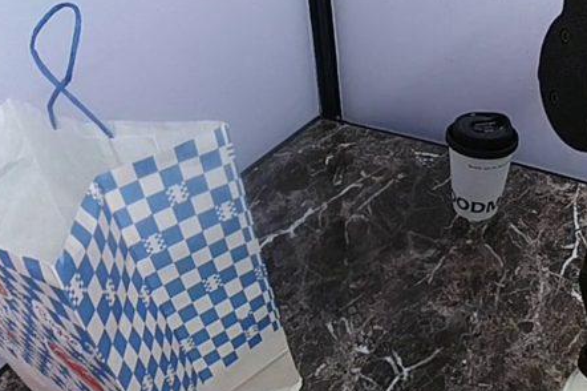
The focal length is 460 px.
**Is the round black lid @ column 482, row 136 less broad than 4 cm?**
no

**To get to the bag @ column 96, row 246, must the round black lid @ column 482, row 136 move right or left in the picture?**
left

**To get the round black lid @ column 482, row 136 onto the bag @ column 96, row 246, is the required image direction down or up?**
down

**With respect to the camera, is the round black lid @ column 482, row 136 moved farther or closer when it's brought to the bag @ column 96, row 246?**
closer

